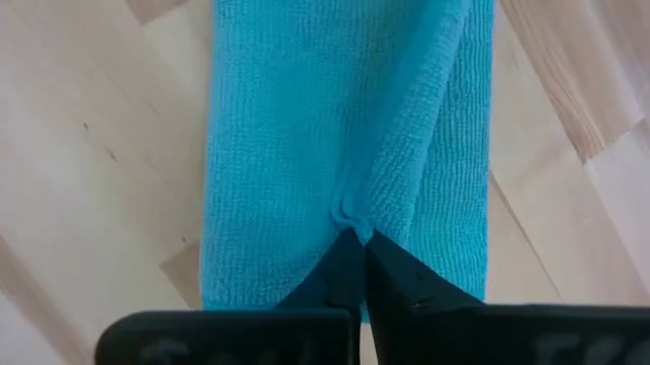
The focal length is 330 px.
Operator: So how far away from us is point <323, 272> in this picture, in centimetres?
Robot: 7.3 cm.
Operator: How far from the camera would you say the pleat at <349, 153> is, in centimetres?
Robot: 12.9 cm.
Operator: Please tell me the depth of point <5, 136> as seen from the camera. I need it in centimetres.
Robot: 10.8 cm.
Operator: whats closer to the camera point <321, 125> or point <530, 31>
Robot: Point <321, 125>.
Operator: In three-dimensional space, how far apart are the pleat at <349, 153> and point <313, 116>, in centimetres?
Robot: 2.0 cm.
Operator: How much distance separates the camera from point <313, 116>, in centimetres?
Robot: 12.7 cm.
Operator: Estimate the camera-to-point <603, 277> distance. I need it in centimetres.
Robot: 16.1 cm.
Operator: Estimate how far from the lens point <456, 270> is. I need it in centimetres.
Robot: 13.5 cm.
